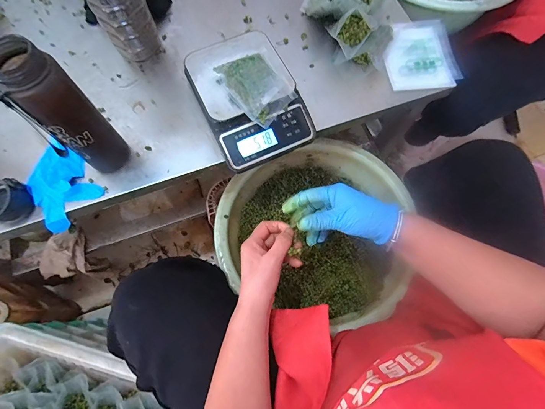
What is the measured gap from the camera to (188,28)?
1.854 feet

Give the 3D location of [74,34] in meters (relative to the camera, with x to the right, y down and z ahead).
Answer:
(-0.376, -0.323, 0.557)

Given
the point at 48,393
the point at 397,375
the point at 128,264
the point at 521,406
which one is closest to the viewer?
the point at 521,406

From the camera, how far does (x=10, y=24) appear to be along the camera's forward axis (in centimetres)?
56.6

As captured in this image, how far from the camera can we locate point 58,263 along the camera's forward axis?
2.109ft

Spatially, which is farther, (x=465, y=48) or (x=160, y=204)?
(x=160, y=204)

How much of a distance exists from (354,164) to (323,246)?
0.615 feet

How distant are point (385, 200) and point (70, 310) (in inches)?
33.05

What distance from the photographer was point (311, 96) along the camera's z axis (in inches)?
20.23

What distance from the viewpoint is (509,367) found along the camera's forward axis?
21.6cm

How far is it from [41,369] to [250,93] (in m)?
0.600

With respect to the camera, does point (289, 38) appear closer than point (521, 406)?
No

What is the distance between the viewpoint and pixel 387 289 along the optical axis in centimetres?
54.8

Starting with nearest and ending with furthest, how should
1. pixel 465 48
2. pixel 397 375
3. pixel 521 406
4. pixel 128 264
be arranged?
1. pixel 521 406
2. pixel 397 375
3. pixel 465 48
4. pixel 128 264

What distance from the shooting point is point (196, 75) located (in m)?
0.465

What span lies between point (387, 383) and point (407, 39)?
56.1 centimetres

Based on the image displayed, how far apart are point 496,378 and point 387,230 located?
0.172 m

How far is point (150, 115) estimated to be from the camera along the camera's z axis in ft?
1.645

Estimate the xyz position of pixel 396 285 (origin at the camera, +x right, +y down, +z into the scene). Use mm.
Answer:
(229, 150, 539)

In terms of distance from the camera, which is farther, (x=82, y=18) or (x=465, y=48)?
(x=465, y=48)

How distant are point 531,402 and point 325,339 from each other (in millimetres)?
206

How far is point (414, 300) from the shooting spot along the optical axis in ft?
1.538

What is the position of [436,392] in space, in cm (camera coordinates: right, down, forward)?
(12.7, 14.6, 22.8)
